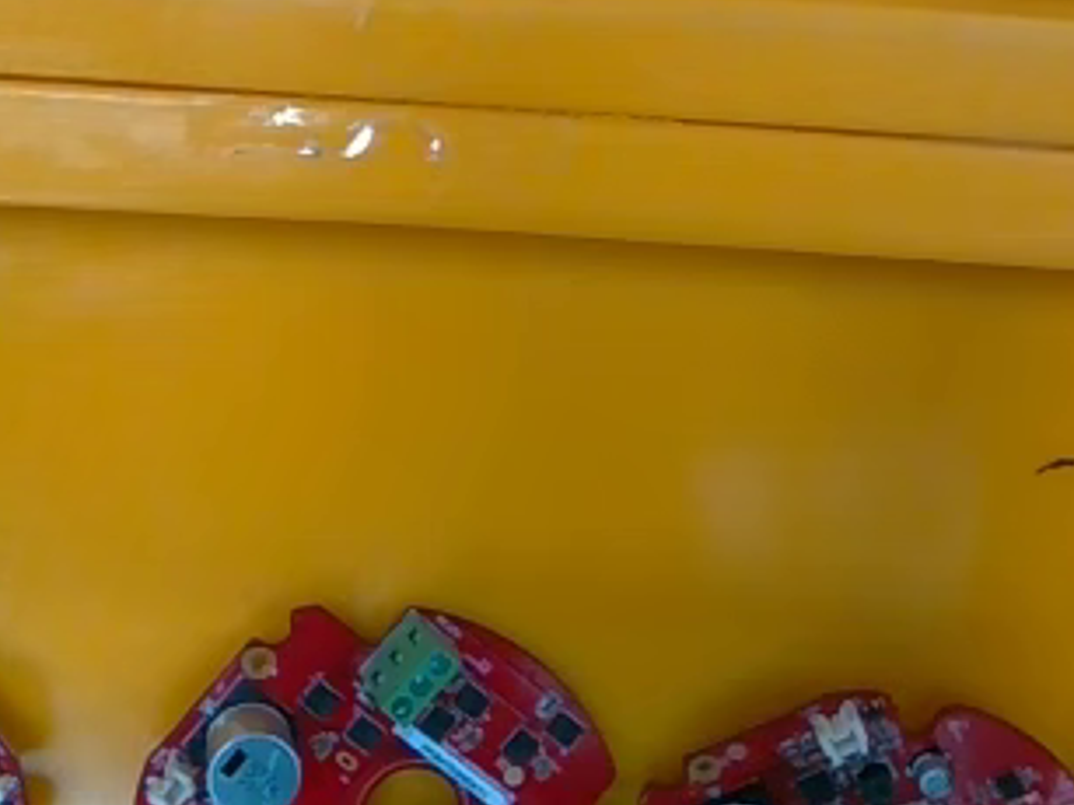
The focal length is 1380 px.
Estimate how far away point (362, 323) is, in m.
0.24
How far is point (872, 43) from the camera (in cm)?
16.7
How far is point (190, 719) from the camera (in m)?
0.25
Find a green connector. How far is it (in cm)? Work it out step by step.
Position in the image: (411, 666)
Opposite edges: (375, 704), (441, 637)
Size in the image = sqrt((441 - 375)^2 + (704 - 637)^2) = 94 px
Actual size: about 1.7 cm
Distance from the camera = focal length * actual size / size in the image = 1380 * 1.7 / 94 = 25.0 cm
